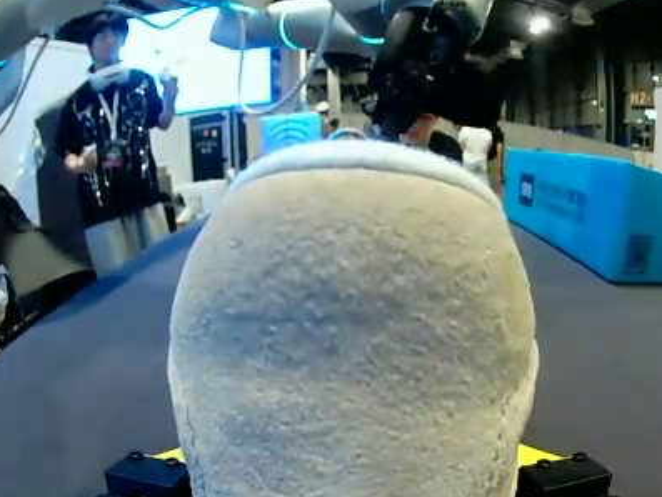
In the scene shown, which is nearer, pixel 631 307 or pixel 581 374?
pixel 581 374

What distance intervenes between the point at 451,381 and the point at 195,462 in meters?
0.047

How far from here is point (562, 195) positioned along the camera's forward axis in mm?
419

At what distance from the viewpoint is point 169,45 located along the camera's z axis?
155.7 cm

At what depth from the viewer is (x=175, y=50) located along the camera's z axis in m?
1.574

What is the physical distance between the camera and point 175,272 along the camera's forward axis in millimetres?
396

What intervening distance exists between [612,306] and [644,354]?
0.296ft

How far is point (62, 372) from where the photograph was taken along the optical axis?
0.195 meters

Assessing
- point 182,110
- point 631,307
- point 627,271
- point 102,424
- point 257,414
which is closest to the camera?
point 257,414

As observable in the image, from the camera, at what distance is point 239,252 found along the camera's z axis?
5.5 centimetres

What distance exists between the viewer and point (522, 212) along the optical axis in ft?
1.808

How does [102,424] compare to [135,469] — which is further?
[102,424]

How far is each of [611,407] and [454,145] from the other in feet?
5.057

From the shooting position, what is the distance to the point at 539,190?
48.8 centimetres

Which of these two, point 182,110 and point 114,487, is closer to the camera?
point 114,487

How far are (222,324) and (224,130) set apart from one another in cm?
493.9

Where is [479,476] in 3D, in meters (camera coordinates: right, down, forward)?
(0.024, 0.036, 0.044)

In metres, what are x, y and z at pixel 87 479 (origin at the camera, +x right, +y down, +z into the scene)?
(-0.121, 0.101, 0.110)

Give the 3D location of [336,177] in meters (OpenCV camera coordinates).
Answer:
(0.001, -0.011, 0.055)

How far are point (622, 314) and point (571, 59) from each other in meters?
7.460

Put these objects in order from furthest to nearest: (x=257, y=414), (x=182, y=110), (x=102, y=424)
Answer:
(x=182, y=110)
(x=102, y=424)
(x=257, y=414)

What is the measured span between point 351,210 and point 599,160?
1.414 ft

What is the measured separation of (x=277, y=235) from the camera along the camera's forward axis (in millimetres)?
53
